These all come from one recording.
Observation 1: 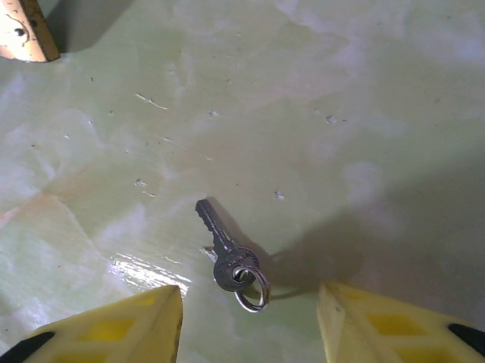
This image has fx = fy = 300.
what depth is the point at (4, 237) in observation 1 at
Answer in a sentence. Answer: The point at (4, 237) in observation 1 is at a depth of 128 mm.
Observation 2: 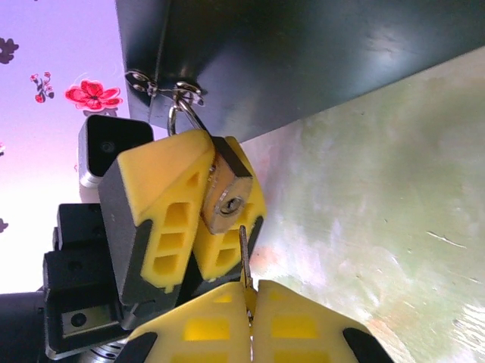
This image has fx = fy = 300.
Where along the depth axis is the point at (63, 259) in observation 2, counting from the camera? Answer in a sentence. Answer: The distance from the camera to the point at (63, 259) in observation 2 comes out to 134 mm.
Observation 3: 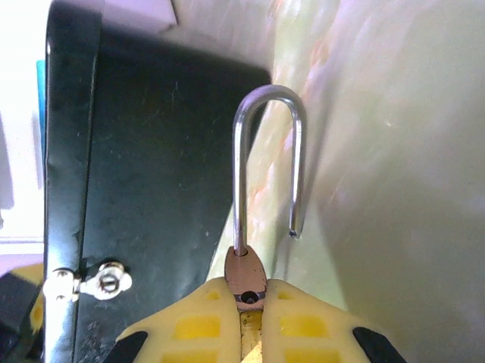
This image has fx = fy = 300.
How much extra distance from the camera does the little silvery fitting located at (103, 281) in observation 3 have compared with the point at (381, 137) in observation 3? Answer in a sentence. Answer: Relative to the point at (381, 137) in observation 3, the little silvery fitting located at (103, 281) in observation 3 is further back by 68 mm.
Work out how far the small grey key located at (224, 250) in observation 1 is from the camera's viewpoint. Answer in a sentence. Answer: The depth of the small grey key located at (224, 250) in observation 1 is 104 mm.
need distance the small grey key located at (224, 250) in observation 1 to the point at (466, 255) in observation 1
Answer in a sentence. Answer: The direct distance between the small grey key located at (224, 250) in observation 1 and the point at (466, 255) in observation 1 works out to 76 mm.
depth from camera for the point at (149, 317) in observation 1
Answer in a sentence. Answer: The estimated depth of the point at (149, 317) in observation 1 from the camera is 70 mm.
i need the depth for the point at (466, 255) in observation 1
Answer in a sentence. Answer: Along the camera's viewing axis, the point at (466, 255) in observation 1 is 87 mm out.
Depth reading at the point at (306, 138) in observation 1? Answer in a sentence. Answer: As far as I can tell, the point at (306, 138) in observation 1 is 102 mm from the camera.
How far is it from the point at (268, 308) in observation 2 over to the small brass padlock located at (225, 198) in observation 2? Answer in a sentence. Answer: The 3D distance between the point at (268, 308) in observation 2 and the small brass padlock located at (225, 198) in observation 2 comes to 44 mm.
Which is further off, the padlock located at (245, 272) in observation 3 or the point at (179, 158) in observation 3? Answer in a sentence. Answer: Measured from the camera, the farther of the padlock located at (245, 272) in observation 3 and the point at (179, 158) in observation 3 is the point at (179, 158) in observation 3.
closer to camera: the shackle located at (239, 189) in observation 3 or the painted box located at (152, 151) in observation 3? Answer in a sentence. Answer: In the comparison between the shackle located at (239, 189) in observation 3 and the painted box located at (152, 151) in observation 3, the closer to the camera is the shackle.
